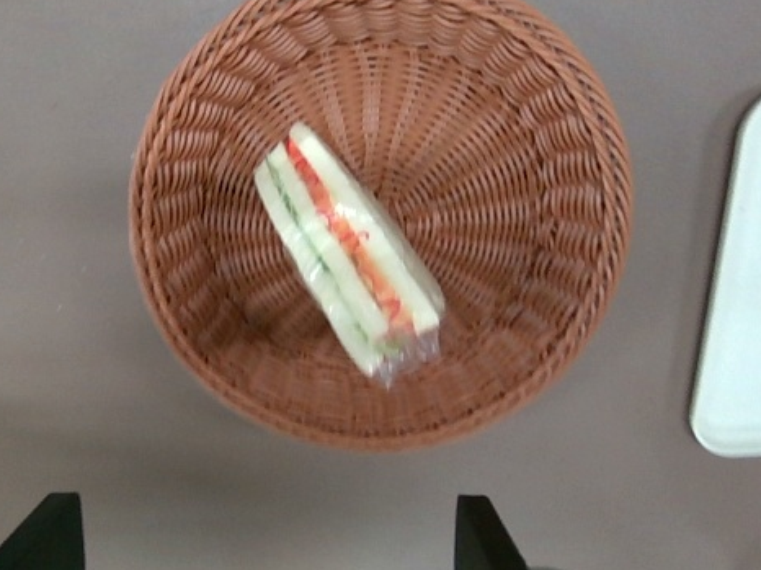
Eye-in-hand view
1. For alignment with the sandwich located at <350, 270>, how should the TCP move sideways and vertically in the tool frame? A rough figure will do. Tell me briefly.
Shift 28 mm to the right and 40 mm up.
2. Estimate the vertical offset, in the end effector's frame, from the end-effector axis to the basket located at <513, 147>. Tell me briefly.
The gripper should go 107 mm up.
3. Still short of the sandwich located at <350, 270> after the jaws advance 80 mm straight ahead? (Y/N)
Y
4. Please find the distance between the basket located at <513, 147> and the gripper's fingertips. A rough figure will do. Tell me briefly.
About 301 mm straight-line.
